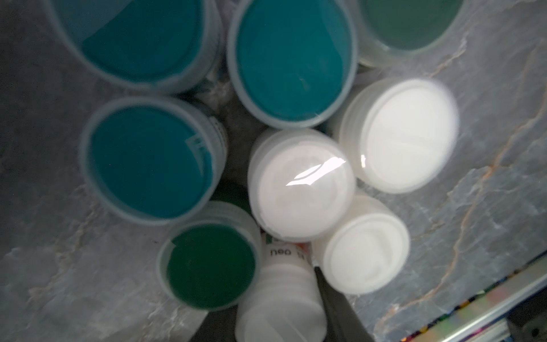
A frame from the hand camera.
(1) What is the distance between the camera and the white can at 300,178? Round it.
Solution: 6 cm
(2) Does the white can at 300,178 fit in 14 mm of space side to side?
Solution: No
